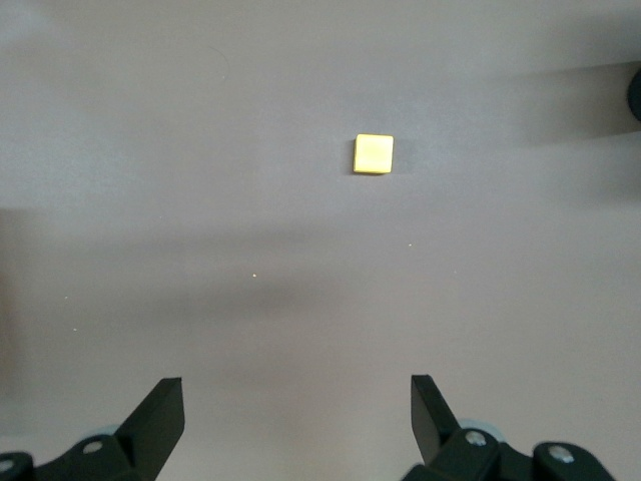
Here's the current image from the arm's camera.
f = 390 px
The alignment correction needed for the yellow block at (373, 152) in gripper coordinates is 8.2 centimeters to the right and 13.8 centimeters up.
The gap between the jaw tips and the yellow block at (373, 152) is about 41.4 centimeters.
